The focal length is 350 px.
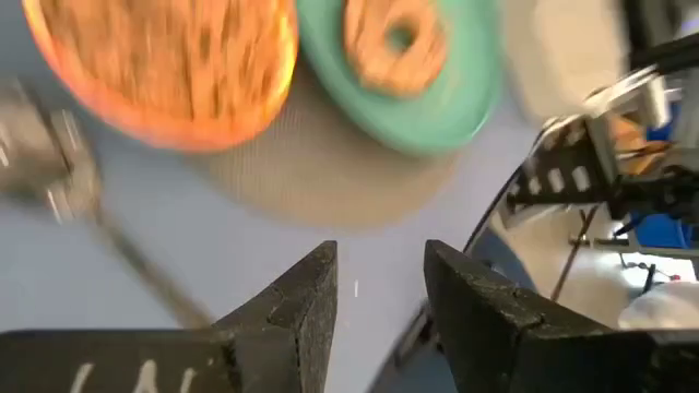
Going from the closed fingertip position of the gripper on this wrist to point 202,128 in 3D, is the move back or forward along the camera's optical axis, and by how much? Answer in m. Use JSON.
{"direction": "forward", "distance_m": 0.043}

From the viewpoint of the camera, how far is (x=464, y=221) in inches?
13.99

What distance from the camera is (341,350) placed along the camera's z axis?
261 millimetres

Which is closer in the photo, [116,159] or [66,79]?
[66,79]

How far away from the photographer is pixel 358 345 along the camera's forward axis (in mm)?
271

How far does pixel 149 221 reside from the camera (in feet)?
0.62

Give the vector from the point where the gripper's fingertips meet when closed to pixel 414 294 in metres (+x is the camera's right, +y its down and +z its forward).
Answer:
(0.044, 0.063, 0.200)

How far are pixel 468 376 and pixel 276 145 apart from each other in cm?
18.7

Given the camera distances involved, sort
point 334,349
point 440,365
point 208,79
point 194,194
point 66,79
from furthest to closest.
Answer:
point 440,365, point 334,349, point 194,194, point 208,79, point 66,79

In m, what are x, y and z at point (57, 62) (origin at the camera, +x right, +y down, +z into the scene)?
(-0.105, -0.049, 0.125)

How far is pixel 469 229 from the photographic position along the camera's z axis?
359 mm

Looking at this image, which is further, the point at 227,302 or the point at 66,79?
the point at 227,302

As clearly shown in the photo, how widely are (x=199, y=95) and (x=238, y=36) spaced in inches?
1.38

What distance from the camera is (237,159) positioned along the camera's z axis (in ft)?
0.71

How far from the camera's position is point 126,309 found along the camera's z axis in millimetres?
181

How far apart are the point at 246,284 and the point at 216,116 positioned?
0.11 meters

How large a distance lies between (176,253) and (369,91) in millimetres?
174

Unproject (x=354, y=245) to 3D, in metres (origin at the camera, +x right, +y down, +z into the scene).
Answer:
(0.001, 0.034, 0.271)

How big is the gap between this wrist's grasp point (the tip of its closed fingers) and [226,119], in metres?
0.10

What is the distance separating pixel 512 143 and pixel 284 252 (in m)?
0.31

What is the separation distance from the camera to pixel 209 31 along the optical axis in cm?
15.4

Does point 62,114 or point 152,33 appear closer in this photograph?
point 152,33

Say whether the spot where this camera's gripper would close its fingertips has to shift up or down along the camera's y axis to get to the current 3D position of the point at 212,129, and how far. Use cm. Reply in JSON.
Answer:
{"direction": "up", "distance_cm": 5.0}

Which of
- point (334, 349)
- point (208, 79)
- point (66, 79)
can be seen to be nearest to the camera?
point (66, 79)

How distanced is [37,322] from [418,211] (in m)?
0.26

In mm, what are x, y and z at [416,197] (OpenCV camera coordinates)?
(57, -3, 313)

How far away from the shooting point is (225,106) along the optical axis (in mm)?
161
